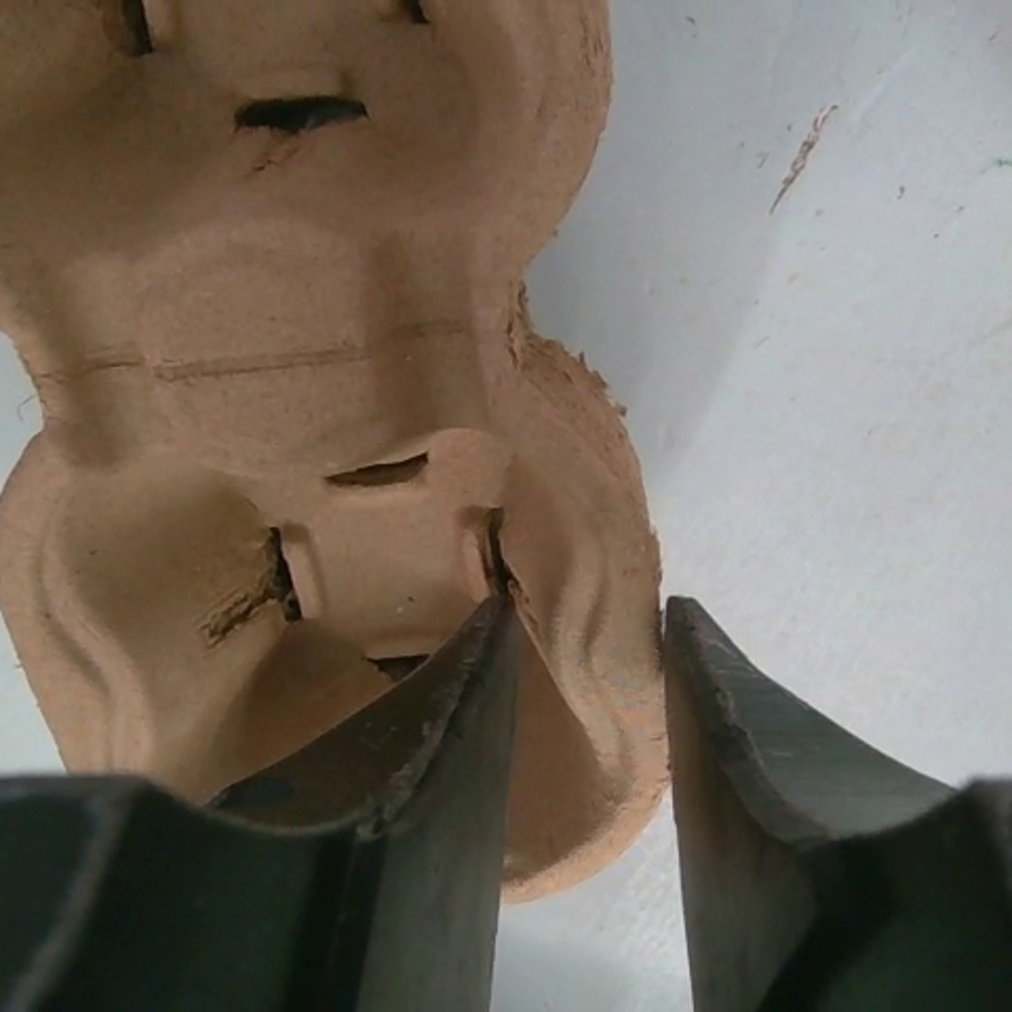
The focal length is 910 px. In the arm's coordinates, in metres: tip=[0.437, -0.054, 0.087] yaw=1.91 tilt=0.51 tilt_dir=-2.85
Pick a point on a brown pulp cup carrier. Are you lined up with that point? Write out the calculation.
Brown pulp cup carrier: pixel (230, 190)
Spot straight below the gripper: (589, 617)
Gap right in the image ≈ -0.042 m
Gap up in the image ≈ 0.068 m
Image right, in the arm's axes = (cos(yaw), sin(yaw)) = (cos(1.91), sin(1.91)) = (-0.333, 0.943)
Image up, in the arm's axes = (-sin(yaw), cos(yaw)) = (-0.943, -0.333)
Move = gap right · image right + gap up · image up = -0.042 · (-0.333, 0.943) + 0.068 · (-0.943, -0.333) = (-0.050, -0.062) m
Goal = tip + move = (0.437, -0.054) + (-0.050, -0.062) = (0.387, -0.116) m
Distance to move = √((-0.050)² + (-0.062)²) = 0.080 m
Lined up (within 0.02 m)? 0.080 ≥ 0.02, so no
